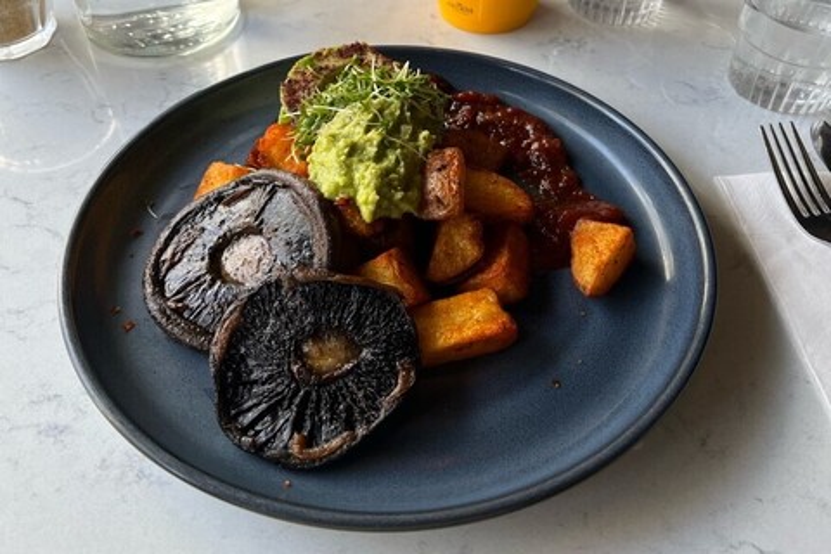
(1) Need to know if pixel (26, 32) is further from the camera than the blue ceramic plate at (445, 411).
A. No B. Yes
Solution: B. Yes
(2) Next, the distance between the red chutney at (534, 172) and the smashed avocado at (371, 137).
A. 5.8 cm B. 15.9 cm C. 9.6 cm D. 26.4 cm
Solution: C. 9.6 cm
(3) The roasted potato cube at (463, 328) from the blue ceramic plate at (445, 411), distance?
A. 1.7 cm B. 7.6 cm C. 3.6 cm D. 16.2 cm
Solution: C. 3.6 cm
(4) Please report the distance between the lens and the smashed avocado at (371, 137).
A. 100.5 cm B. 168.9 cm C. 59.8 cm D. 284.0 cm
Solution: C. 59.8 cm
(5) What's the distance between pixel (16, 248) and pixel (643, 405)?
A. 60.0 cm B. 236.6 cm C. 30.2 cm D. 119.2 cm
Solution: C. 30.2 cm
